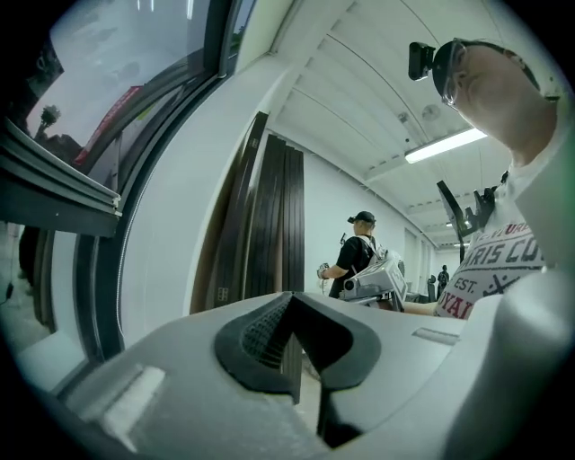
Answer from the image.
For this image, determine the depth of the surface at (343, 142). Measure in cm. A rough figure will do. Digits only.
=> 186
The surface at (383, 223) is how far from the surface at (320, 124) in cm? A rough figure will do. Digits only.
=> 248
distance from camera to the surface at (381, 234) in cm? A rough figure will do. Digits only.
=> 269
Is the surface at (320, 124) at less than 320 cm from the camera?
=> Yes
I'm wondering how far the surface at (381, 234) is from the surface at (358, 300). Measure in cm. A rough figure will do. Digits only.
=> 319
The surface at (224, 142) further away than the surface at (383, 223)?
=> No
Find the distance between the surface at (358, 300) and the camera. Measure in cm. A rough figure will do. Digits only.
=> 16
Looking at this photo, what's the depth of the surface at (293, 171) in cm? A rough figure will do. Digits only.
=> 77
